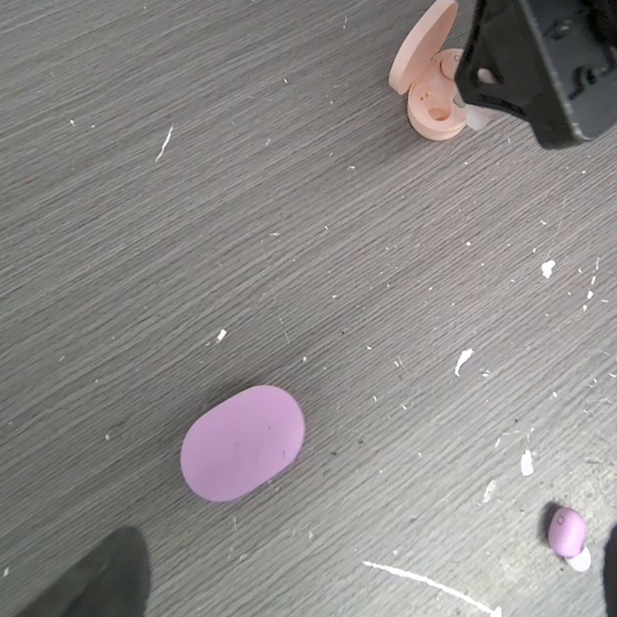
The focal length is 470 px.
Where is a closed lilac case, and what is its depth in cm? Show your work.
Location: (242, 444)
Edges: (218, 404), (265, 481)
Apparent size = sqrt((265 - 218)**2 + (481 - 404)**2) = 90 px
Actual size ~ 4.1 cm
Distance from the camera = focal length * actual size / apparent size = 470 * 4.1 / 90 = 21.4 cm
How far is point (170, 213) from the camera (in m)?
0.276
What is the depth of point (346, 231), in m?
0.281
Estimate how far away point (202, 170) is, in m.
0.284
